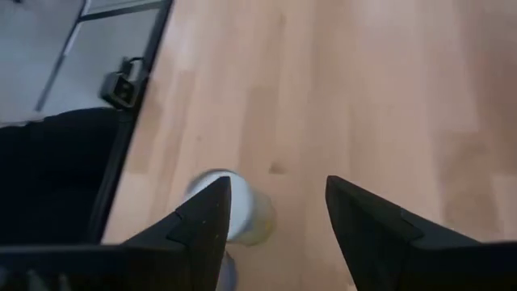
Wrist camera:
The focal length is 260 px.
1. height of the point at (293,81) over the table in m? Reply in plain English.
It's 0.000 metres up.
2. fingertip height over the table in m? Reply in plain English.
The drop is 0.209 metres.
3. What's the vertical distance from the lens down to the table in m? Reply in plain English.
It's 0.315 metres up.
